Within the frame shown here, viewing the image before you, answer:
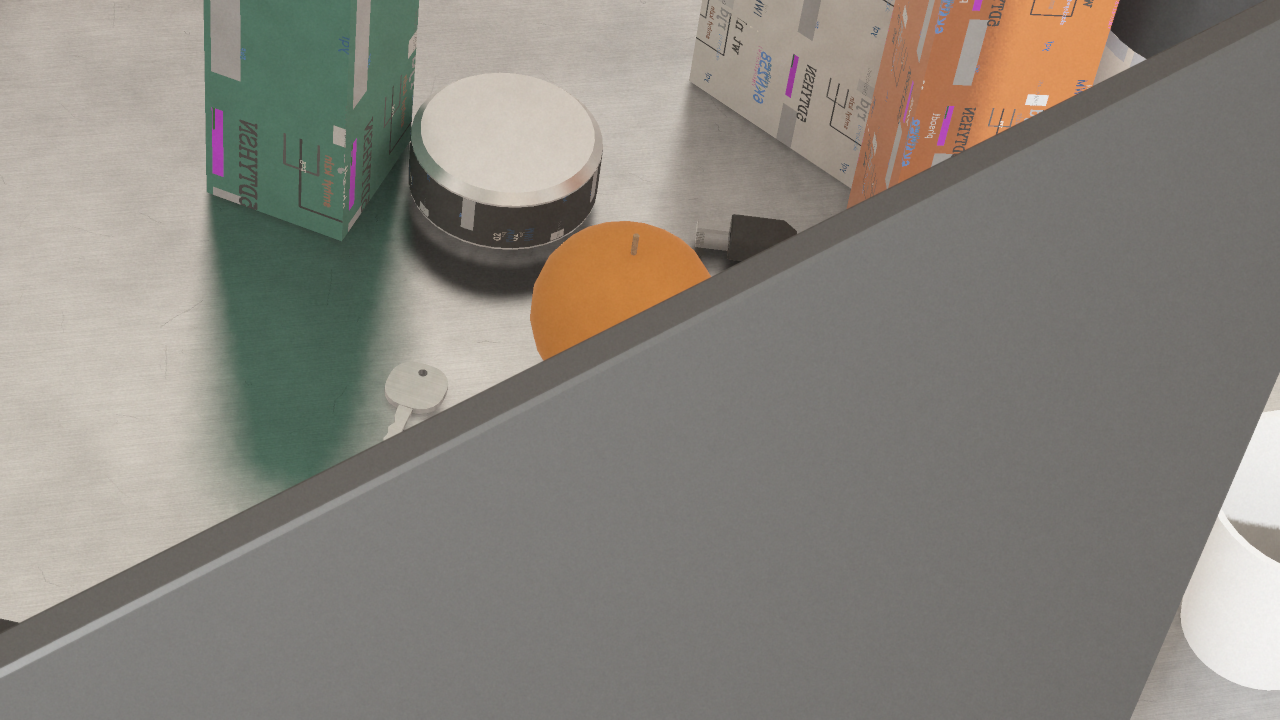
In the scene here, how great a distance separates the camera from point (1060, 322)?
1.986 feet

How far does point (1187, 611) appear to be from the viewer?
1056mm

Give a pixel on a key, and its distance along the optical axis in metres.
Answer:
(414, 392), 1.104 metres

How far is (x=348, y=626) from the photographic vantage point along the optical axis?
0.489 meters

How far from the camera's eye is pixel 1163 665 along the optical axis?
1.055 meters

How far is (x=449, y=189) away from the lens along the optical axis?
3.763 feet

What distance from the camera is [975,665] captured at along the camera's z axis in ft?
2.358

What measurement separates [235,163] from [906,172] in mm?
291

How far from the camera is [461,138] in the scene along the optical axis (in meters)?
1.163

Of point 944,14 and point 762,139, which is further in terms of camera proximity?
point 762,139

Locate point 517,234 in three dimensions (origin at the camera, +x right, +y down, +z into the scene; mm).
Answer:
(-53, -55, 1158)

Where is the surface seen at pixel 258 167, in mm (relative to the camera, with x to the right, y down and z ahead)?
(-165, -83, 1148)

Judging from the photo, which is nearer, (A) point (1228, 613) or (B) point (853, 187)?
(A) point (1228, 613)

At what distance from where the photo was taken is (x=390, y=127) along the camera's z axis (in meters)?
1.171

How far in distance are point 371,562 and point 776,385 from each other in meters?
0.100

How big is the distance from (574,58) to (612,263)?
21.6 centimetres

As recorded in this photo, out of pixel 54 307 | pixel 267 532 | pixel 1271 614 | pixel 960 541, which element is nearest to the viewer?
pixel 267 532

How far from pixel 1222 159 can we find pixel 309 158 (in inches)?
23.48
